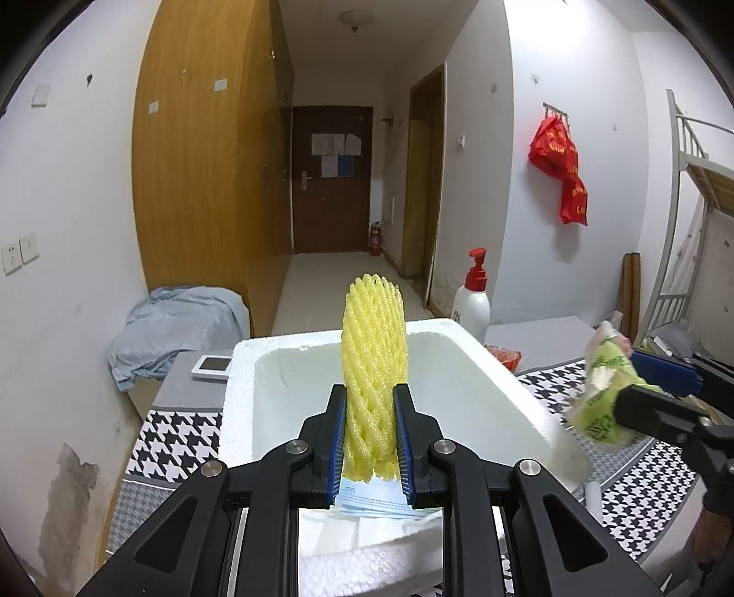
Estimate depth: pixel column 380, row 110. It's roughly 2989 mm from the lens.
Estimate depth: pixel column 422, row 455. It's roughly 76 mm from the lens.
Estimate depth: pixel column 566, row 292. It's roughly 1524 mm from the lens.
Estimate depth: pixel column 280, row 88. It's roughly 1770 mm from the lens.
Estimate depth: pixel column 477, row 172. It's roughly 1416 mm from the lens.
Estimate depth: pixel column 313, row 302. It's roughly 2407 mm from the lens.
